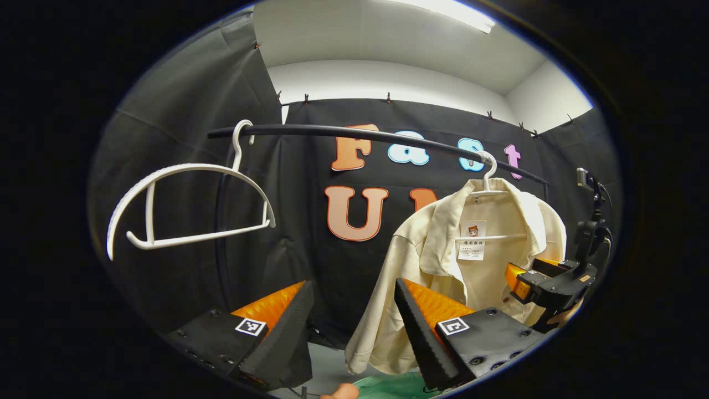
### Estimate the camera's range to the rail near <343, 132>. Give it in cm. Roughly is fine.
24

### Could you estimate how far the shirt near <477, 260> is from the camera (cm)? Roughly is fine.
25

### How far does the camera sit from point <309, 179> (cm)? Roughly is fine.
94

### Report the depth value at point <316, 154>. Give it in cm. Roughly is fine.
92

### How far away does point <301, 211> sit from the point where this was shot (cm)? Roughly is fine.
93

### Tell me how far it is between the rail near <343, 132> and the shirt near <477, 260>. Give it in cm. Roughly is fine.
34

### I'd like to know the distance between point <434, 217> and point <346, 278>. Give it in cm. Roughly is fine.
76

